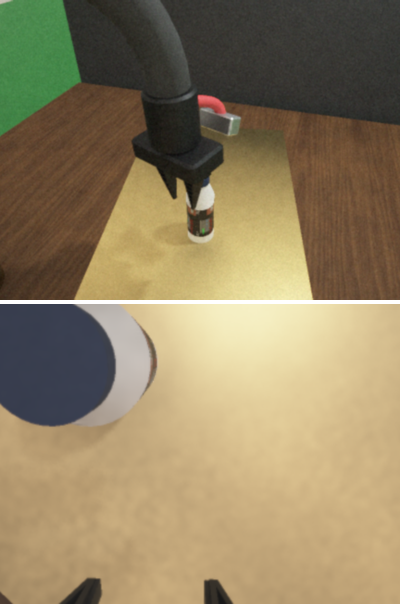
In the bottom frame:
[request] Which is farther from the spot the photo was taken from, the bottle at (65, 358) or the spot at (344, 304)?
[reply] the spot at (344, 304)
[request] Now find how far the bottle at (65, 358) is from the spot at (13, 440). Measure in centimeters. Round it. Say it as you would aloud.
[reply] fifteen centimetres
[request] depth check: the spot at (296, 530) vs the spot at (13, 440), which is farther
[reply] the spot at (296, 530)
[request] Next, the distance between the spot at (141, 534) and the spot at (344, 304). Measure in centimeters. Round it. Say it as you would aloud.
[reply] nineteen centimetres
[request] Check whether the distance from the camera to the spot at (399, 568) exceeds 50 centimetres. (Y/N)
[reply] N
